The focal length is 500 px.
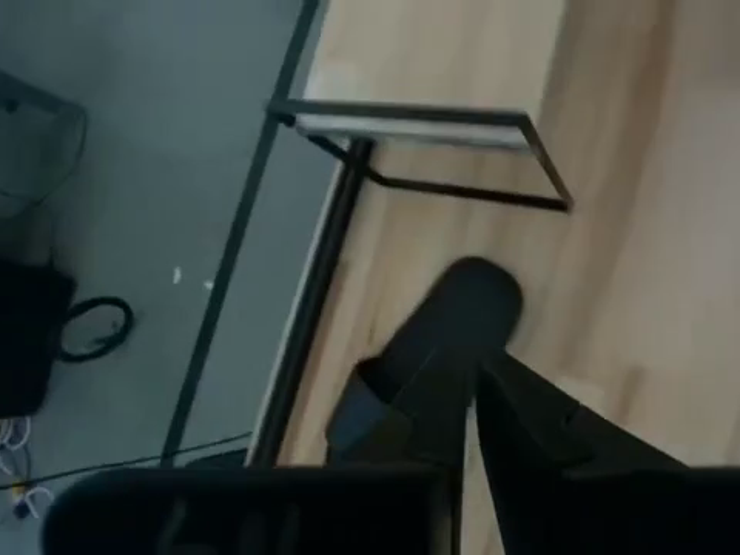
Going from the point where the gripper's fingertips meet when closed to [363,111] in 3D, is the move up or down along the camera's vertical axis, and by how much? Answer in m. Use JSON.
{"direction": "up", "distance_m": 0.132}

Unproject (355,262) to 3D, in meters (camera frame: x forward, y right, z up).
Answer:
(0.536, -0.014, 0.015)

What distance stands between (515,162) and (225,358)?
1512 mm

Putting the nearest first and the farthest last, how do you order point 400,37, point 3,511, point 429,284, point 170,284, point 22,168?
1. point 400,37
2. point 429,284
3. point 170,284
4. point 3,511
5. point 22,168

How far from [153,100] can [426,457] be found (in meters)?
2.489

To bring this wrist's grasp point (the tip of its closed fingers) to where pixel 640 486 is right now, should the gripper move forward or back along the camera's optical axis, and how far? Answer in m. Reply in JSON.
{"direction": "back", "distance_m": 0.069}

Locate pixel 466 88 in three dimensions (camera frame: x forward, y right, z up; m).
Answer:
(0.339, 0.067, 0.130)

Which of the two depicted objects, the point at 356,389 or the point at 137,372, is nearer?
the point at 356,389

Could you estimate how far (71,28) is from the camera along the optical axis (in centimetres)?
265.5

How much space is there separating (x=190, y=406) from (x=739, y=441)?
1.769m

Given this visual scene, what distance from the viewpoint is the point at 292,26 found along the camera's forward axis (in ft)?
6.272

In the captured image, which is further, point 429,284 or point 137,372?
point 137,372

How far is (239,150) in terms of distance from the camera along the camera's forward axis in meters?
1.927

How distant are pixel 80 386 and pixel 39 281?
0.470 m

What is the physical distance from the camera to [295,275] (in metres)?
1.693

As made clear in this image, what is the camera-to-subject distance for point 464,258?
1.451ft

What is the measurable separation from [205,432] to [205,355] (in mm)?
264

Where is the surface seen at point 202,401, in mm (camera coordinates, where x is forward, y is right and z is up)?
(1799, -577, -433)

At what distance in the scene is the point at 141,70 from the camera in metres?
2.316

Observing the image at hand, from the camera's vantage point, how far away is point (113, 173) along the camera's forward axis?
7.486 feet

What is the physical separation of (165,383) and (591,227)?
1807mm

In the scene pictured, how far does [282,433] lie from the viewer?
1.779ft

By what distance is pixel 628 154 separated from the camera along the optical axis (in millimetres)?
412

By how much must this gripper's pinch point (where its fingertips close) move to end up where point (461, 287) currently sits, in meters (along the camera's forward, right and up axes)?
(0.332, 0.061, 0.011)

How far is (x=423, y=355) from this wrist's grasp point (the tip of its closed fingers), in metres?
0.345

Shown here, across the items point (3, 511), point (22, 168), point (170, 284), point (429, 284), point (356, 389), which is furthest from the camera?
point (22, 168)

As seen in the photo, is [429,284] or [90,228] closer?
[429,284]
